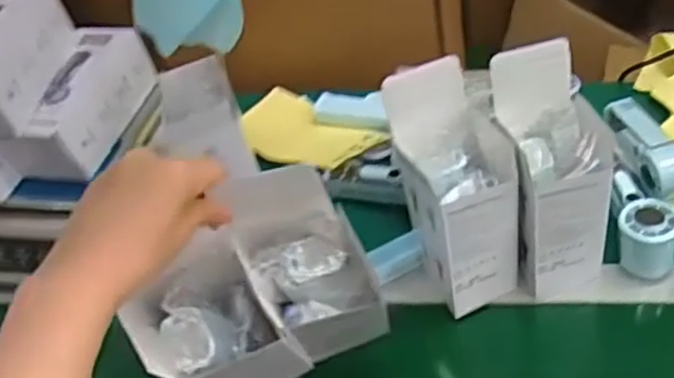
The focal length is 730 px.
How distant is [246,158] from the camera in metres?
0.733

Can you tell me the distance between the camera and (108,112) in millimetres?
791

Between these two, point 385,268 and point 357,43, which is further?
point 357,43

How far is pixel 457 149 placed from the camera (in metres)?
0.627

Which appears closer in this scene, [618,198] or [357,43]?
[618,198]

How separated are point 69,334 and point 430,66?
345 millimetres

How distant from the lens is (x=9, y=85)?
0.711 meters

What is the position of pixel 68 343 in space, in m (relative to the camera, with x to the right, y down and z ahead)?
(-0.126, 0.073, 0.376)

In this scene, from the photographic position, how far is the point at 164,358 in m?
0.504

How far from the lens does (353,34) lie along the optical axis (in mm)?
941

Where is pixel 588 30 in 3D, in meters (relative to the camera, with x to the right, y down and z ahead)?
(0.514, -0.326, 1.442)

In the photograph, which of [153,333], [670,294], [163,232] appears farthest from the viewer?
[670,294]

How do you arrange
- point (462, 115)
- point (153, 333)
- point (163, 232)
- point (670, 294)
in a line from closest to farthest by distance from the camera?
point (163, 232), point (153, 333), point (462, 115), point (670, 294)

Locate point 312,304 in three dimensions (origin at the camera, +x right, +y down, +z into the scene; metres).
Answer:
(-0.016, 0.083, 0.540)

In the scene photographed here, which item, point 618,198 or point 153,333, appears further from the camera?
point 618,198

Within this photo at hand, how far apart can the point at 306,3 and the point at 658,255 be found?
0.513 metres

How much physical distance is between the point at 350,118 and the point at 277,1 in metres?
0.167

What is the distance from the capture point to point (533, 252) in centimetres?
66.3

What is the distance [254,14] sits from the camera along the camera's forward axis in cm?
91.7

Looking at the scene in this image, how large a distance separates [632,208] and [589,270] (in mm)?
73

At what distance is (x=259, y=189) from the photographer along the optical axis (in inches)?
18.68

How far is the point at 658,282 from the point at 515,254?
14.9 centimetres

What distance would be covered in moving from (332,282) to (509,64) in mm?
227
